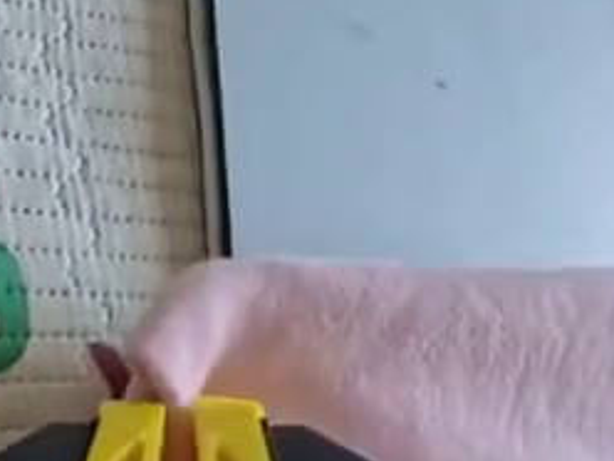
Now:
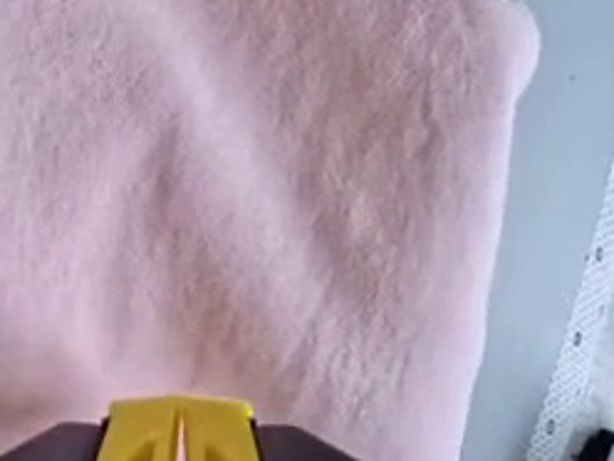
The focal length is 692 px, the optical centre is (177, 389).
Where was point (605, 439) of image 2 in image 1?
out of view
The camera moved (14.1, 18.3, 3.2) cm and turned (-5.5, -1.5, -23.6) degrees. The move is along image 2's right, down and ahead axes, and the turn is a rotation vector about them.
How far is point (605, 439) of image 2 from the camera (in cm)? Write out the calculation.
Match in image 1: out of view, so can't triangulate
Depth ~ 49.9 cm
